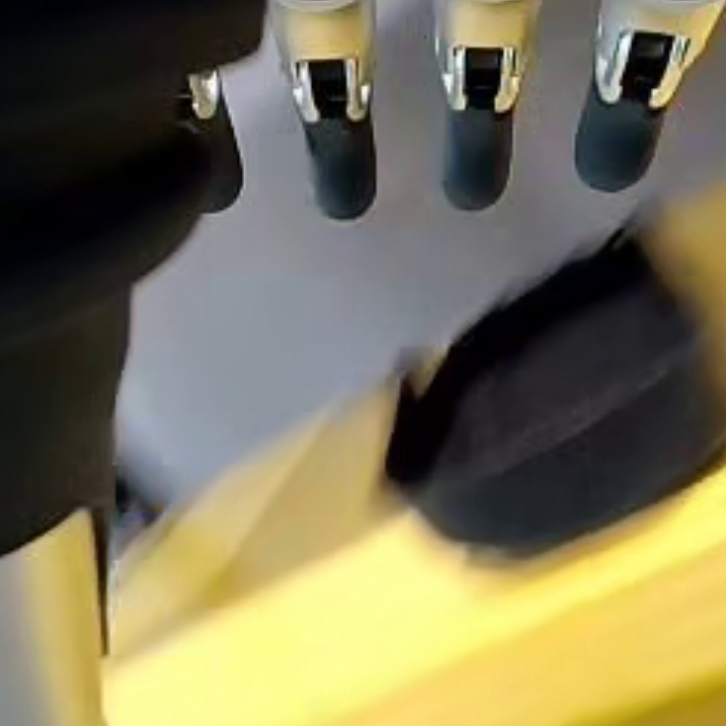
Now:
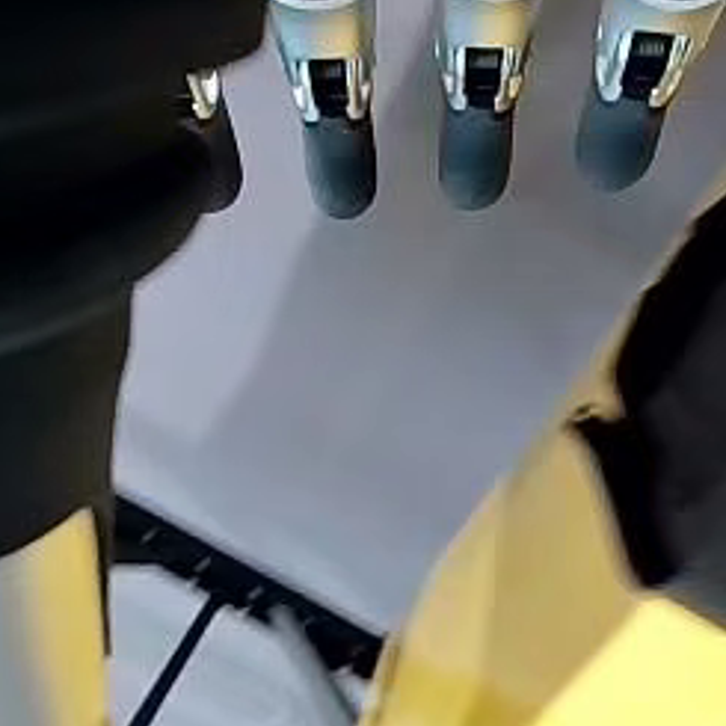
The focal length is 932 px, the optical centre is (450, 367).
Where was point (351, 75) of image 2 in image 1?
on the gripper
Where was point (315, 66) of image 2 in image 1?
on the gripper
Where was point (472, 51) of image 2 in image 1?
on the gripper
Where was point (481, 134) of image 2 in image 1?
on the gripper
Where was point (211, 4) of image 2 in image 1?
on the gripper
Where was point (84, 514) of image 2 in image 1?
on the gripper
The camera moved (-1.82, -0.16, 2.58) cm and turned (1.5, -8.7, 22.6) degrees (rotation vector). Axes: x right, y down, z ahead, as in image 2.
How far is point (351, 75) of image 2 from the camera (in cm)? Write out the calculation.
Same point in image 1: it moves with the camera, so can't triangulate
Depth ≈ 17.1 cm
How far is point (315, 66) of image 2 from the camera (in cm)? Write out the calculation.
Same point in image 1: it moves with the camera, so can't triangulate
Depth ≈ 16.7 cm
